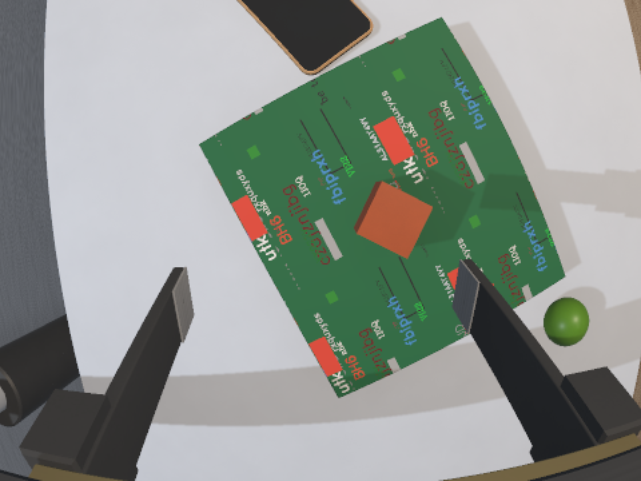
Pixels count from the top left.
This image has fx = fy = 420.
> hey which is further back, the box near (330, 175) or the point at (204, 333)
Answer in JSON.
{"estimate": "point at (204, 333)"}
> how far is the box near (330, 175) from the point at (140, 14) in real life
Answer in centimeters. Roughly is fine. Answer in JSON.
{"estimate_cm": 23}
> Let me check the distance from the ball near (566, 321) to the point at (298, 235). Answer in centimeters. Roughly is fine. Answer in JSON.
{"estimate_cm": 23}
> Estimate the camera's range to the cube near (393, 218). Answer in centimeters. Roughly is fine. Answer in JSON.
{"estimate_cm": 26}
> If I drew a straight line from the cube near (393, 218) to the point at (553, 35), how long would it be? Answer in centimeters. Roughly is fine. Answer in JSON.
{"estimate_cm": 24}
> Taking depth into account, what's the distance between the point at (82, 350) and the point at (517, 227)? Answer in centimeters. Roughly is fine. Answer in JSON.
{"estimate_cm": 41}
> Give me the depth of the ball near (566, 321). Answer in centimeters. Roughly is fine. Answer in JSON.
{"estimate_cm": 30}
